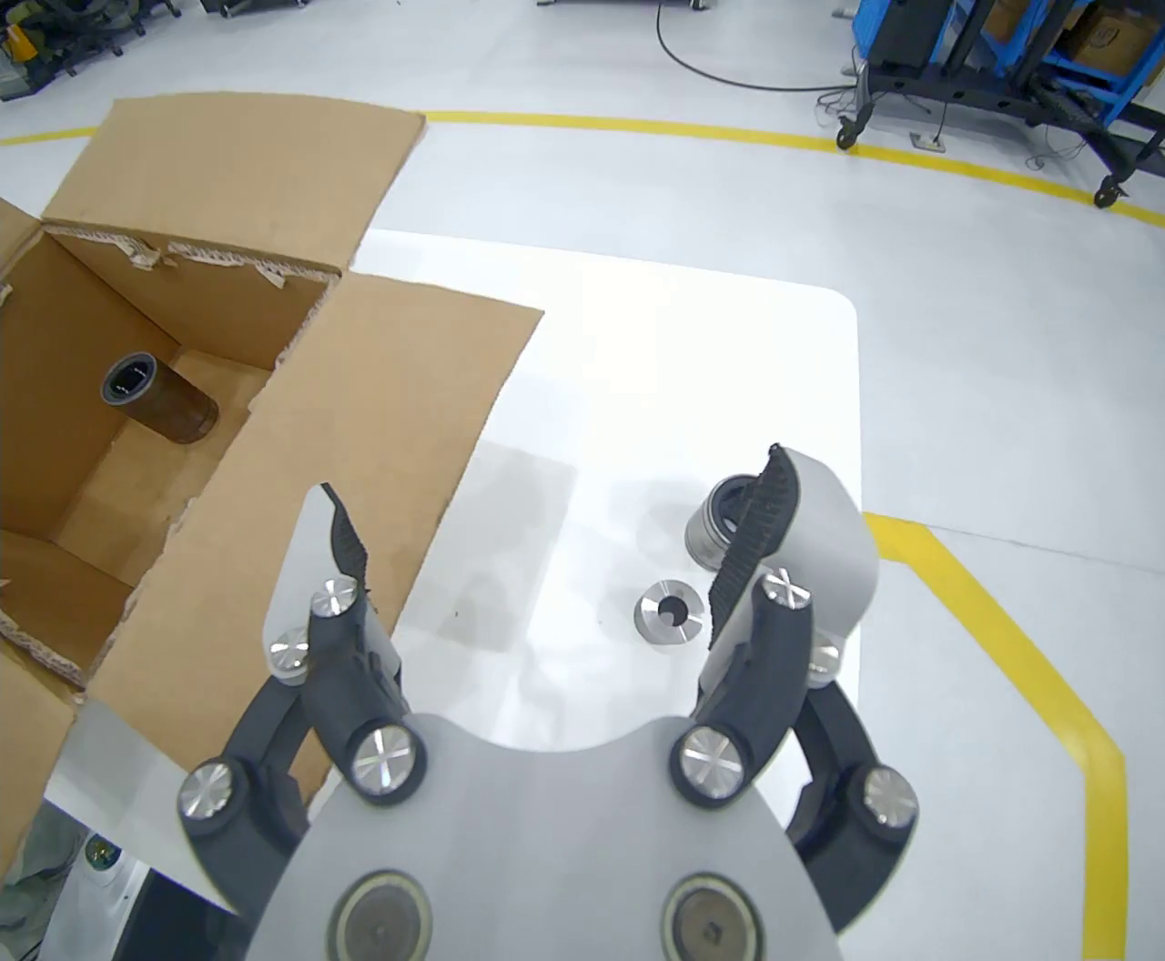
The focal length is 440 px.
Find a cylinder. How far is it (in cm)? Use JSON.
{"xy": [143, 389], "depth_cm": 32.1}
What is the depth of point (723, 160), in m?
1.50
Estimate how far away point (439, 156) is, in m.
1.65
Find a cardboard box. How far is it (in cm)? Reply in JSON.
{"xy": [204, 228], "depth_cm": 25.6}
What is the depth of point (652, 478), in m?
0.35
